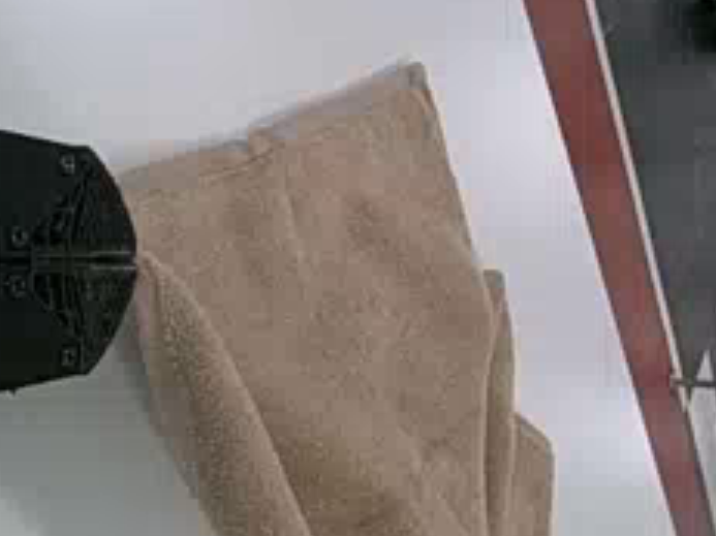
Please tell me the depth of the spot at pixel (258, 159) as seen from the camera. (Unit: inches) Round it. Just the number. 13
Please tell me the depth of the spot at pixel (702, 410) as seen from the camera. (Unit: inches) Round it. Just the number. 154
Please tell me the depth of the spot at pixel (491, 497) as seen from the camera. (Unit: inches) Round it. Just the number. 16
